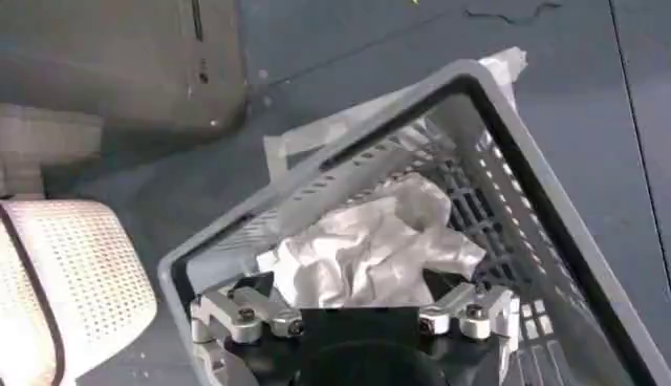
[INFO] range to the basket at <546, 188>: 230mm
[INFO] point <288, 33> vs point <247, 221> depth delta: 192mm
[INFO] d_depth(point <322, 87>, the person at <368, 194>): no person visible
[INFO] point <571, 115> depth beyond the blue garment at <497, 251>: blue garment not found
